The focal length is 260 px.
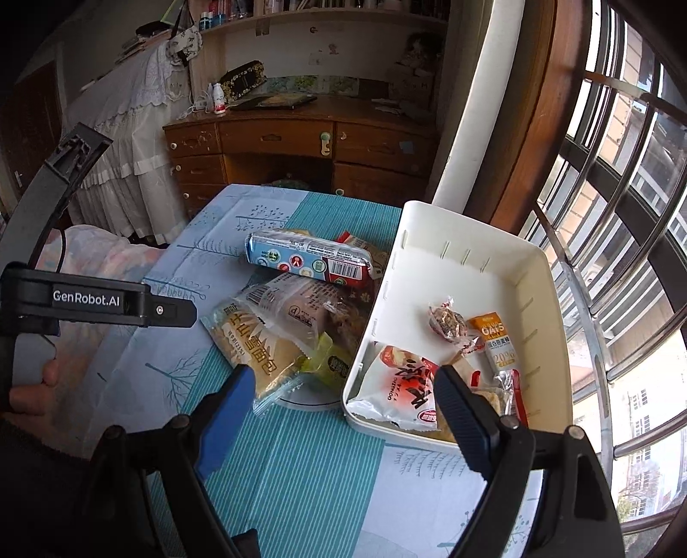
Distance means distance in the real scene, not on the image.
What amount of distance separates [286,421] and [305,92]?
1.470 metres

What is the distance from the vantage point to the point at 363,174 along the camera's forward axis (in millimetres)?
888

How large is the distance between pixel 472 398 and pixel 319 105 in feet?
3.640

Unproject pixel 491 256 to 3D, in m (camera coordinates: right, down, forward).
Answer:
(0.246, -0.067, 0.387)

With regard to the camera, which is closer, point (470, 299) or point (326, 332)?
point (326, 332)

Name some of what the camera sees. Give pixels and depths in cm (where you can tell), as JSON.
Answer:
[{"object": "yellow bread pack", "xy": [253, 348], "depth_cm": 26.6}, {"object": "blue biscuit pack", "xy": [305, 258], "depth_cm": 31.0}, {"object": "red-and-white pack", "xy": [399, 391], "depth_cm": 22.7}, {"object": "orange oat bar", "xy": [498, 344], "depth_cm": 29.8}, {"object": "white bin", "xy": [472, 266], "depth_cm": 40.9}, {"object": "clear pastry pack", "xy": [296, 309]}]

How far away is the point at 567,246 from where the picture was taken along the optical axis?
38.2 centimetres

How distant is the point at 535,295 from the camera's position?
1.058 ft

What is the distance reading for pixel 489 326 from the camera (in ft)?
1.036

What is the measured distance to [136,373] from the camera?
0.256 meters

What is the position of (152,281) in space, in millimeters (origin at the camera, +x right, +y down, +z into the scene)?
(-318, -25, 350)

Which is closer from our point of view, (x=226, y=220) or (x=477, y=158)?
(x=226, y=220)

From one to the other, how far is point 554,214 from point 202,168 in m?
1.314

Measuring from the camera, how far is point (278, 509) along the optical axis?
0.191 m

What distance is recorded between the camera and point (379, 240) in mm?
434

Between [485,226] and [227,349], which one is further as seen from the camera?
[485,226]

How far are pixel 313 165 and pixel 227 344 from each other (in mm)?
1240

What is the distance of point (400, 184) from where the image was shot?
2.893ft
